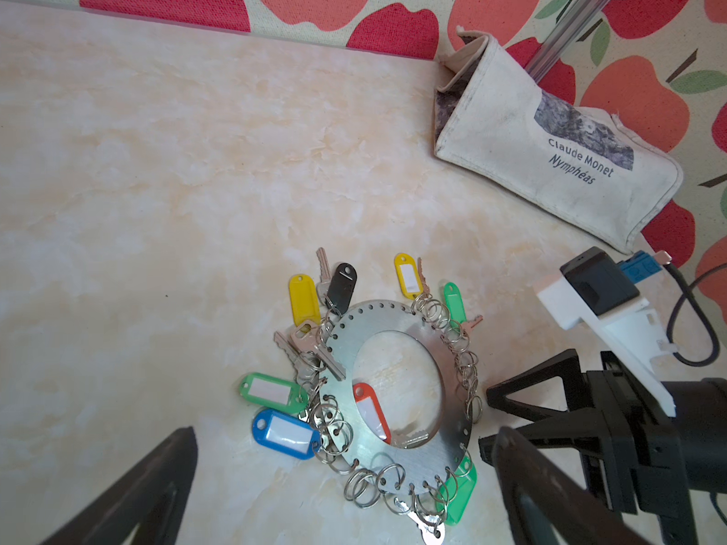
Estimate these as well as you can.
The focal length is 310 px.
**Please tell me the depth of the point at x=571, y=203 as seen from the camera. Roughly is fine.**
About 46 cm

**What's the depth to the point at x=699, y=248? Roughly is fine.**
About 55 cm

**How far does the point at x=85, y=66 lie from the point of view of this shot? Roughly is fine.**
About 27 cm

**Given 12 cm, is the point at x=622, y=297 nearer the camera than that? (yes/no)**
No

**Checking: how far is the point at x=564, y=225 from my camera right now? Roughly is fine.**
About 47 cm

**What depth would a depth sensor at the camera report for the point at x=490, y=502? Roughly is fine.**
About 25 cm

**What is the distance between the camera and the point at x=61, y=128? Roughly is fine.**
About 23 cm

